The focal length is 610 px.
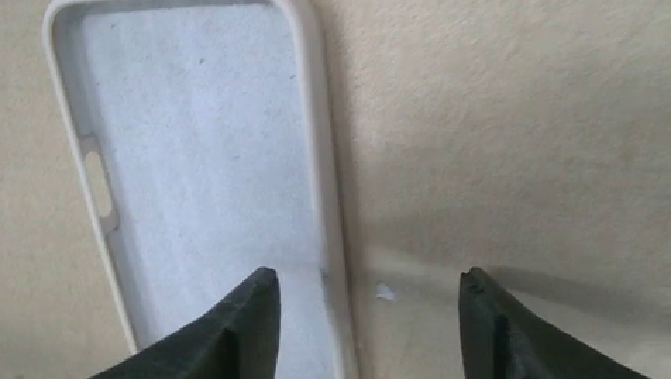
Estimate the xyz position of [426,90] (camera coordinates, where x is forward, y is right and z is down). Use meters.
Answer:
(0.140, 0.021, -0.022)

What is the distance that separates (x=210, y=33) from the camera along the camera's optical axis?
157mm

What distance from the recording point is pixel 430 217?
0.15 metres

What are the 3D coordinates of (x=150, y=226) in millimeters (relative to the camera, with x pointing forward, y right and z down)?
(191, -56, 12)

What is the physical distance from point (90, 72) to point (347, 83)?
0.255 feet

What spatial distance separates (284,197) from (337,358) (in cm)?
5.0

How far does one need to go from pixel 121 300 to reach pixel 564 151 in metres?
0.15

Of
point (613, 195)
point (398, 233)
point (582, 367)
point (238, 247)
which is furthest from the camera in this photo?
point (238, 247)

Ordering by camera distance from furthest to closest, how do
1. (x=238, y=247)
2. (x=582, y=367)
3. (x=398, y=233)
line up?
1. (x=238, y=247)
2. (x=398, y=233)
3. (x=582, y=367)

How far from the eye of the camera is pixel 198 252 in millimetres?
188

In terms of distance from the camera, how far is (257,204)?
0.17 meters

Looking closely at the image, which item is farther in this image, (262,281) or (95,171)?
(95,171)

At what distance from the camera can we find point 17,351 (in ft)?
0.81

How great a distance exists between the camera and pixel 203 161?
17.3 cm

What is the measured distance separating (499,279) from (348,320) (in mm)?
47

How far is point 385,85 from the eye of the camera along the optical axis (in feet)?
0.47

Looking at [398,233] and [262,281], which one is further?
[398,233]

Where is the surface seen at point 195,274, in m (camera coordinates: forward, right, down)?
(0.192, -0.043, 0.026)

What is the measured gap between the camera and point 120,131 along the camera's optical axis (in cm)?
18.1

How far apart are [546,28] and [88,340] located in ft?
0.62

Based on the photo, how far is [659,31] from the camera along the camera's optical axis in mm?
116

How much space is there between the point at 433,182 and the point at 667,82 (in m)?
0.06

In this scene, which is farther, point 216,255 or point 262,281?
point 216,255
